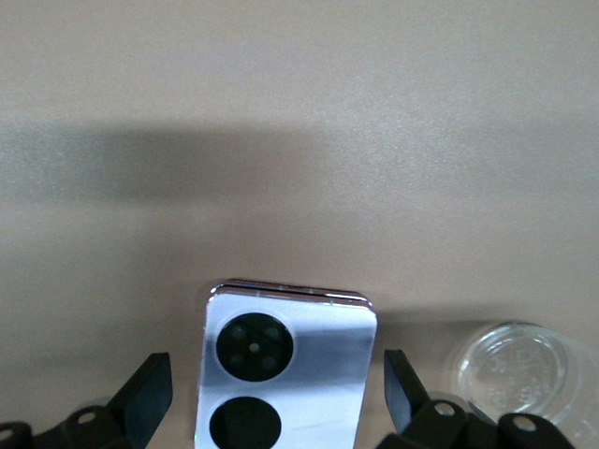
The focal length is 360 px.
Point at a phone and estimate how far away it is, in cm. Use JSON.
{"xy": [287, 348], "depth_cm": 16.1}
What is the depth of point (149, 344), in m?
0.17
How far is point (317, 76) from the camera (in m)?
0.15
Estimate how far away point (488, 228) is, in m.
0.17
